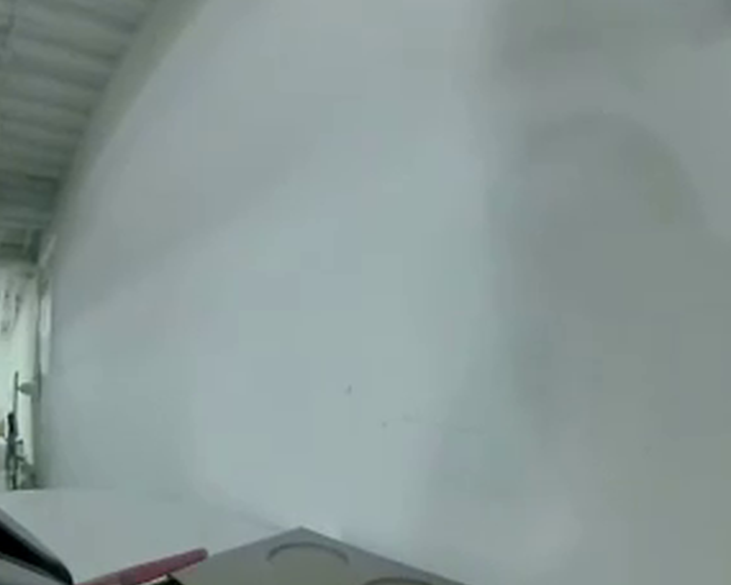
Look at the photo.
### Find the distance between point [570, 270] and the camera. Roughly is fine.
37 centimeters.

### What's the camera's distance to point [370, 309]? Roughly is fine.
50 centimeters.

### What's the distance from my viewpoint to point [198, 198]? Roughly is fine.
89 centimeters.

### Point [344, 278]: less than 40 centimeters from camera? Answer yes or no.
No.

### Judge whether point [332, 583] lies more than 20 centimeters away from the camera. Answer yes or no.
Yes.

